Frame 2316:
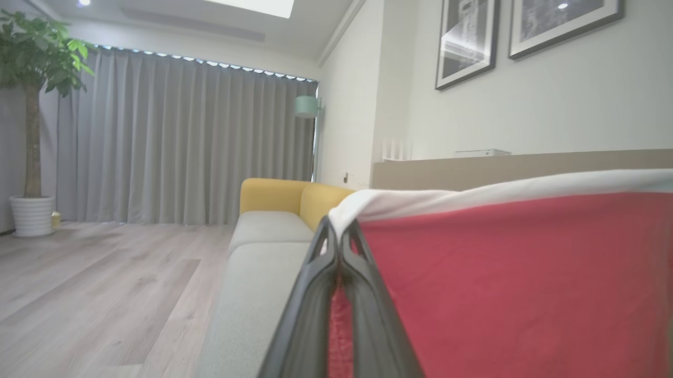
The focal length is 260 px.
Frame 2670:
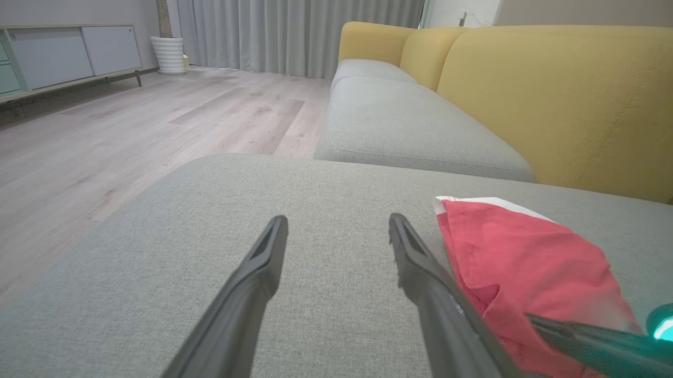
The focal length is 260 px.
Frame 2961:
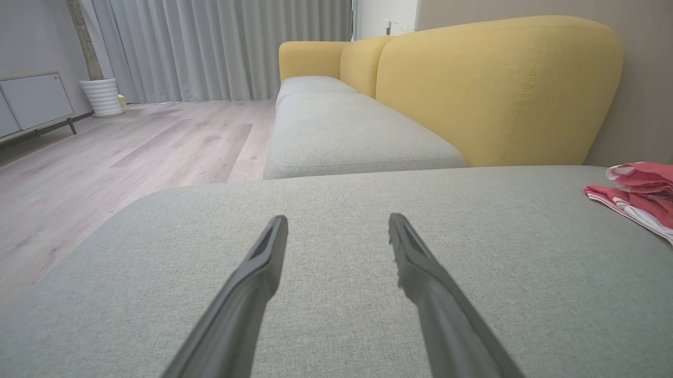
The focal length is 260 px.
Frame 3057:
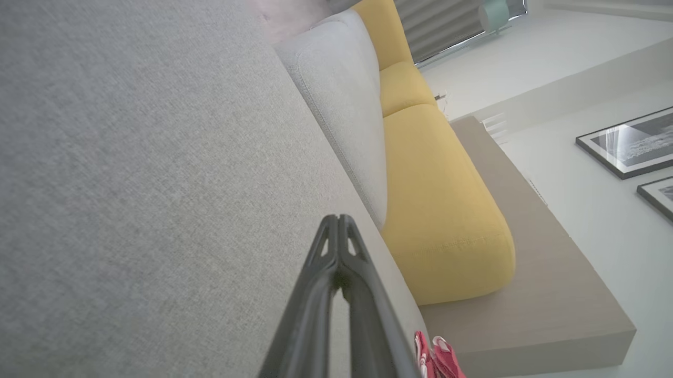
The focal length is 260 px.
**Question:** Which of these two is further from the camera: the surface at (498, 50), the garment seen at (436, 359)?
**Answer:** The surface at (498, 50).

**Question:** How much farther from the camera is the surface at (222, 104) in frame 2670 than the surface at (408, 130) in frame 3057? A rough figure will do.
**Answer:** 2 ft.

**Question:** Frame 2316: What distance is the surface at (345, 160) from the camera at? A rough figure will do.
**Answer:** 8 ft.

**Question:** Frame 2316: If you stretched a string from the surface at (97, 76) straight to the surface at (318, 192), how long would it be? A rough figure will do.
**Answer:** 10 ft.

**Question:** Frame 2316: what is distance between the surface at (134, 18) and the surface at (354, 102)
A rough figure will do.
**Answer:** 9 ft.

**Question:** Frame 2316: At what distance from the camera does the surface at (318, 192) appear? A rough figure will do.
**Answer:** 7 ft.

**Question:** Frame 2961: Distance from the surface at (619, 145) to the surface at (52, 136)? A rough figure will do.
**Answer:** 11 ft.

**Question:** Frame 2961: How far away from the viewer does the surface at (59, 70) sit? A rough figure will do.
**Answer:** 7 ft.

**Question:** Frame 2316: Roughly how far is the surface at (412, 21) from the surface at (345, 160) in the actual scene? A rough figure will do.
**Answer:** 4 ft.

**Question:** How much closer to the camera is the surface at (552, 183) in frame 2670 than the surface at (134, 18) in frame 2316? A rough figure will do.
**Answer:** 7 ft.

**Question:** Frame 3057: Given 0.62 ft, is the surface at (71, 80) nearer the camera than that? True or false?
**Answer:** True.

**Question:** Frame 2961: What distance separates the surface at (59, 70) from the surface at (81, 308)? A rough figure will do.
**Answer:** 11 ft.

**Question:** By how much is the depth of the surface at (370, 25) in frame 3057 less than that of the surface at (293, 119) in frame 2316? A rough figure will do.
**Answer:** 4 ft.

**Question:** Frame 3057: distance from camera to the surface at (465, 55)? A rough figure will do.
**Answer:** 9 ft.

